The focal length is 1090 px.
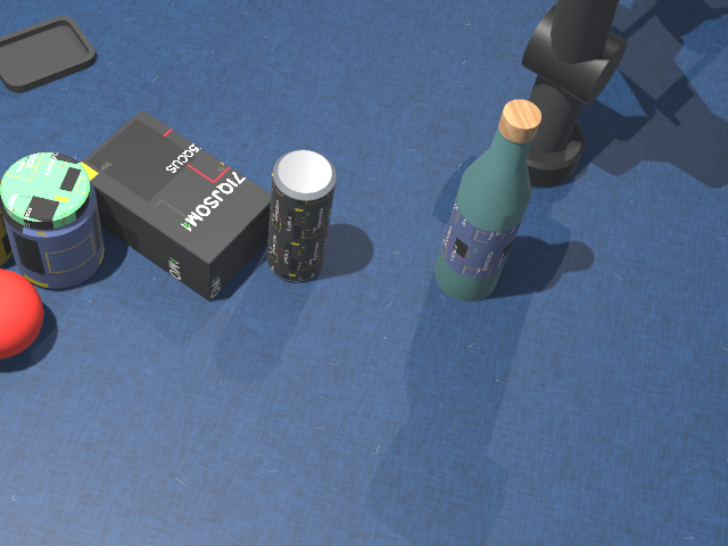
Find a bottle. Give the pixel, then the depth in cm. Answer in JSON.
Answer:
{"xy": [489, 208], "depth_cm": 89.9}

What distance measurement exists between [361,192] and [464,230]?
168 mm

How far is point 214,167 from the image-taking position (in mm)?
990

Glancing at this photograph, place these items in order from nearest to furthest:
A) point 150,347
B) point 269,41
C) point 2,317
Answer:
1. point 2,317
2. point 150,347
3. point 269,41

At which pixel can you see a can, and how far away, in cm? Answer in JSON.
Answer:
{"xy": [299, 214], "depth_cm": 91.6}

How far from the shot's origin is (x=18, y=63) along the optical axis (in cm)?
110.8

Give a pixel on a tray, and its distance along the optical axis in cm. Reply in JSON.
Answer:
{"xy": [40, 54], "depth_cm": 111.8}

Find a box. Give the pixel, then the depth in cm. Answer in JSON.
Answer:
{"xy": [178, 204], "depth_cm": 96.4}

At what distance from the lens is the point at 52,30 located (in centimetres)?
113.7

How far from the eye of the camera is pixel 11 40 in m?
1.118

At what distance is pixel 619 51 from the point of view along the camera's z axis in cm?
97.9

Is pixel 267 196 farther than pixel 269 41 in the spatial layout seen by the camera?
No

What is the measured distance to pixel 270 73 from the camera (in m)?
1.143

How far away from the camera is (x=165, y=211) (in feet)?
3.145

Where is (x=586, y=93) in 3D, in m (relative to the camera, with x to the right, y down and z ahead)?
(0.200, -0.161, 0.978)

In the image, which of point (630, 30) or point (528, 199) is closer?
point (528, 199)

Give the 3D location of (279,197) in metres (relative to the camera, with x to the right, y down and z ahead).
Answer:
(-0.070, -0.063, 0.910)

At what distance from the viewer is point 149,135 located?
100.1cm

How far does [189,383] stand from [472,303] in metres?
0.271

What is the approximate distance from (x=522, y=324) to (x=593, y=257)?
111 millimetres

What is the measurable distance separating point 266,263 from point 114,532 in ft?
0.928
